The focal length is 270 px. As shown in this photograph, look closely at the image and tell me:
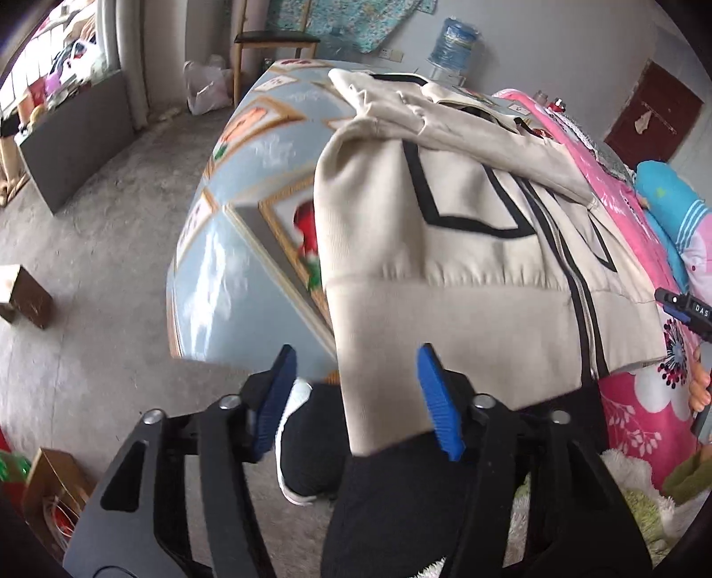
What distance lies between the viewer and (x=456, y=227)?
20.5cm

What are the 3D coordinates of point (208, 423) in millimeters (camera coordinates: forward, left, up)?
(65, 44, -41)

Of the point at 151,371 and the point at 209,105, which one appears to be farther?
the point at 209,105

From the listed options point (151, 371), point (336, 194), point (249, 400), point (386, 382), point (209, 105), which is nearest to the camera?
point (249, 400)

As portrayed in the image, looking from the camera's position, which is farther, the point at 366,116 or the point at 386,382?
the point at 366,116

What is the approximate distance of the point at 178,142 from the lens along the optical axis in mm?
936

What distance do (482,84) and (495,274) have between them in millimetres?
2171

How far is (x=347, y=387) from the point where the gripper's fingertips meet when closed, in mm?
18

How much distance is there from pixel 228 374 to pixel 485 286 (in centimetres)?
59.6

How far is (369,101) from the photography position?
0.872ft

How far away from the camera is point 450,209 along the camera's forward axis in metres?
0.216

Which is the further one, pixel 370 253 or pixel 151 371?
pixel 151 371

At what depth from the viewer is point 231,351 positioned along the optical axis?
0.455 ft

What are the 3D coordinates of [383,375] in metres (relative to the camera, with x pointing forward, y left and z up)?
(0.138, -0.014, -0.047)

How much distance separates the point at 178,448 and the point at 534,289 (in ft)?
0.774

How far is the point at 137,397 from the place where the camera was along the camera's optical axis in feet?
1.530

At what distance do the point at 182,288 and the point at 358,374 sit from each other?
0.415 feet

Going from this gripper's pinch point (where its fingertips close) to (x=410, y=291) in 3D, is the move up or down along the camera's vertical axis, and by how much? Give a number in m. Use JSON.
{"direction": "up", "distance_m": 0.032}

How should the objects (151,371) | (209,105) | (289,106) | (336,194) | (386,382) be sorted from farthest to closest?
1. (209,105)
2. (151,371)
3. (289,106)
4. (336,194)
5. (386,382)

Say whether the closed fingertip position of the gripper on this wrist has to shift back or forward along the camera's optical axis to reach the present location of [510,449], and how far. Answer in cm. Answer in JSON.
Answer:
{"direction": "back", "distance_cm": 7.5}

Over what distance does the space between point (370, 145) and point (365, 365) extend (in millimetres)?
215

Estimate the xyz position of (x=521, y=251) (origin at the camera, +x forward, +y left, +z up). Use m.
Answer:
(0.199, -0.138, 0.029)

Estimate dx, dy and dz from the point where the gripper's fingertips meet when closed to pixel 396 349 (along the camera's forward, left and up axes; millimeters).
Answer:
(15, -22, 0)

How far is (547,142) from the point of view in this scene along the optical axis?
0.454 m

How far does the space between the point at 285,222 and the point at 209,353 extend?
0.098 m

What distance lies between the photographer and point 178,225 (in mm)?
730

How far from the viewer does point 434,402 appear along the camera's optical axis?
93 millimetres
